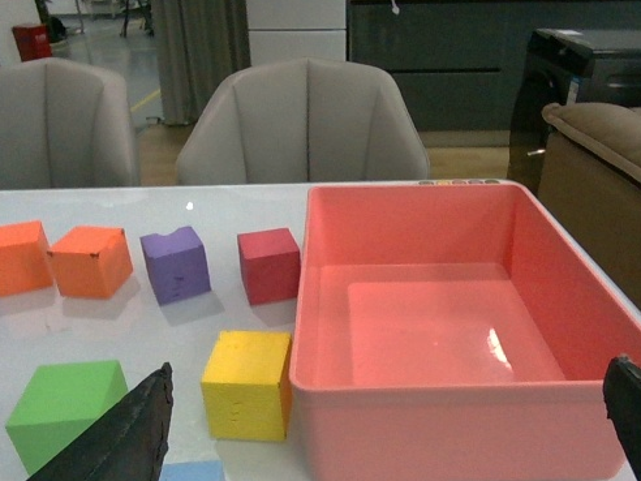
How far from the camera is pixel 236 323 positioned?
0.549 meters

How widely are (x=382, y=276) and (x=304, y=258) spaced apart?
192mm

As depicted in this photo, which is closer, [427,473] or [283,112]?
[427,473]

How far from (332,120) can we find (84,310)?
2.102ft

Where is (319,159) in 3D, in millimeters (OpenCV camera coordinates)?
(-1, -164, 1067)

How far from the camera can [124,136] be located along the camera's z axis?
39.82 inches

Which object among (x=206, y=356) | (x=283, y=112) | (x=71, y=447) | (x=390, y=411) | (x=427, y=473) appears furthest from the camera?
(x=283, y=112)

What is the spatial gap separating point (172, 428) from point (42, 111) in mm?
881

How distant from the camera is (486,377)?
468mm

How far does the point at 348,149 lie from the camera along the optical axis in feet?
3.439

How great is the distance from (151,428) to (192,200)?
789mm

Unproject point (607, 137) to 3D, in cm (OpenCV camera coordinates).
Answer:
(76.6, -27.4, 137.8)

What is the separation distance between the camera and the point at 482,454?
0.347m

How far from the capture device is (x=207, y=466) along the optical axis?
1.008 feet

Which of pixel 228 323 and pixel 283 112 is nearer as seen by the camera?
pixel 228 323

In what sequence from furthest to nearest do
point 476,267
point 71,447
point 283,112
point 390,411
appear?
point 283,112 > point 476,267 > point 390,411 > point 71,447

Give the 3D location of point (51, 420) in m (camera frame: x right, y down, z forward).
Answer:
(-0.183, 0.122, 0.347)

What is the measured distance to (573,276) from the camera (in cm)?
45.5

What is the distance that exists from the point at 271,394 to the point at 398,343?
6.95 inches

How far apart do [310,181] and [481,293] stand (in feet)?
1.865

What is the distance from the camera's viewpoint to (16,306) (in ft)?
1.904

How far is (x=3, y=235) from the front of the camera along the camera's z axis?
0.593 metres

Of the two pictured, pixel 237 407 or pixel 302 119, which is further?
pixel 302 119
